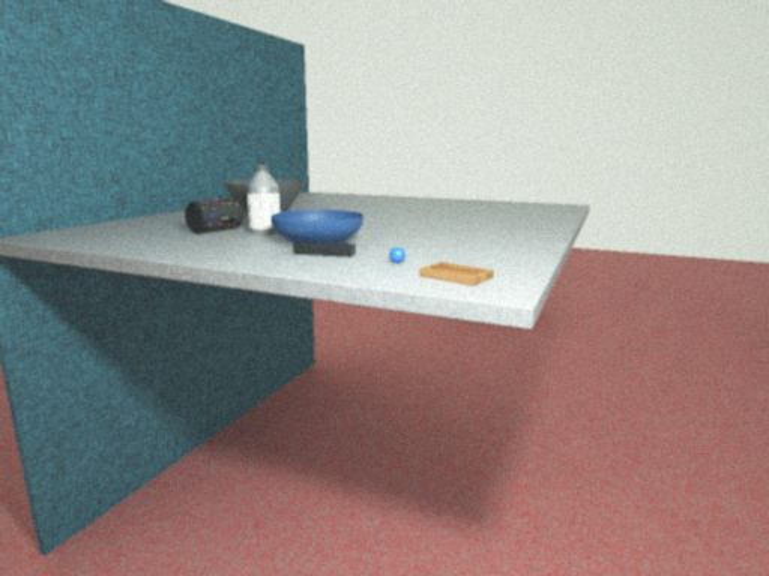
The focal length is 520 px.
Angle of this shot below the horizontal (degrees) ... 16
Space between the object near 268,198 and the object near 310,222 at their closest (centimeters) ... 4.4
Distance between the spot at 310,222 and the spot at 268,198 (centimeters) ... 21.2
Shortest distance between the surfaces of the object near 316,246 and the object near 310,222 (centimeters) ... 1.8
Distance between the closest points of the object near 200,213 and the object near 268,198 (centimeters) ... 3.2
